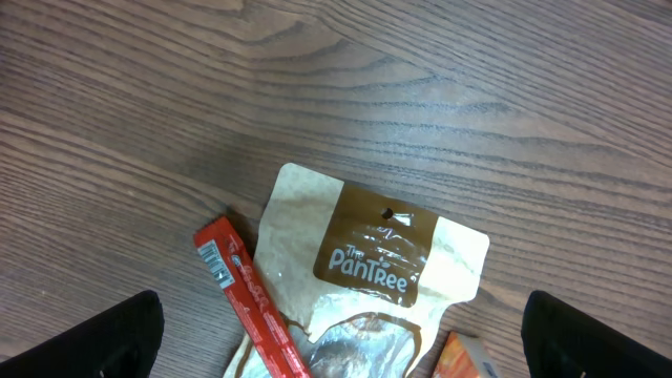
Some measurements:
To grab the slim red packet at (223,252), do I steer left or right? Answer in JSON.

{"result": "left"}

Would the gripper still be short of the slim red packet at (223,252) after advancing 16 cm in the direction it points? Answer in JSON.

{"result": false}

